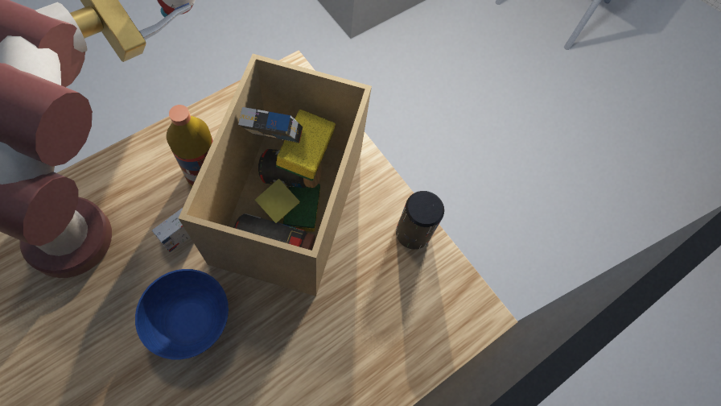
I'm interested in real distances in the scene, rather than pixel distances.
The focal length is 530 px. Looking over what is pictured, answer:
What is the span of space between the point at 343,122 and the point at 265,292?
0.330 meters

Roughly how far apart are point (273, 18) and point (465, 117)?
0.949 m

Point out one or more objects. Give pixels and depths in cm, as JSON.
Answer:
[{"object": "box", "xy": [171, 232], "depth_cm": 90.0}, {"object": "bottle", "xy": [188, 141], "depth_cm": 84.9}, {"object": "tile", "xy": [277, 200], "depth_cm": 92.2}]

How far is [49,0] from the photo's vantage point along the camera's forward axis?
7.514 feet

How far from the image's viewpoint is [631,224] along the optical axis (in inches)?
81.68

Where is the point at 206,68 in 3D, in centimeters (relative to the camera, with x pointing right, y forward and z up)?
(-64.1, 221.2, 55.8)

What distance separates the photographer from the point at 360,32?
2.334m

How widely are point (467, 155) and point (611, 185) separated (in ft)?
1.930

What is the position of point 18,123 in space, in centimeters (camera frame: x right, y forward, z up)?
(-43.5, 67.5, 10.1)

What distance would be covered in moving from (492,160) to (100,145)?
152.8cm

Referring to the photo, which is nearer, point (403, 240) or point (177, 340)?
point (177, 340)

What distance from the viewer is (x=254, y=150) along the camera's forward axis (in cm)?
100.3

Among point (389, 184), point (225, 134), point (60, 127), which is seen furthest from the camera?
point (389, 184)

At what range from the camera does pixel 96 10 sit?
2.832ft

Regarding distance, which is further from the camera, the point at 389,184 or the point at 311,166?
the point at 389,184

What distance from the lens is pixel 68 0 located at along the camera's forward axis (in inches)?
90.49

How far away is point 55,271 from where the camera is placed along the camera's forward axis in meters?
0.881

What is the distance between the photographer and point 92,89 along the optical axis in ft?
6.992
